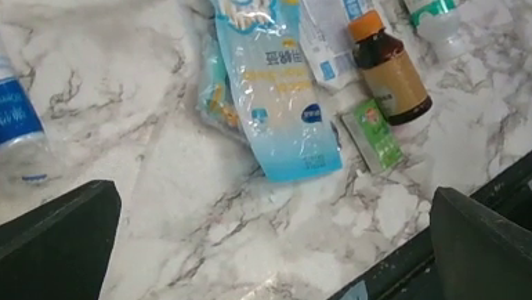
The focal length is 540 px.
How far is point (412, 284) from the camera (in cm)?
46.6
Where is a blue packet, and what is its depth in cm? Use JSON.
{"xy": [295, 147], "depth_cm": 40.7}
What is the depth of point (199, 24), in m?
0.416
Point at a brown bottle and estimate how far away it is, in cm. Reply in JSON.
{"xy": [393, 79], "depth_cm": 46.3}
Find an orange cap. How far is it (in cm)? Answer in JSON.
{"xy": [368, 24], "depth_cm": 46.1}
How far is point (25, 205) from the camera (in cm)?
30.8
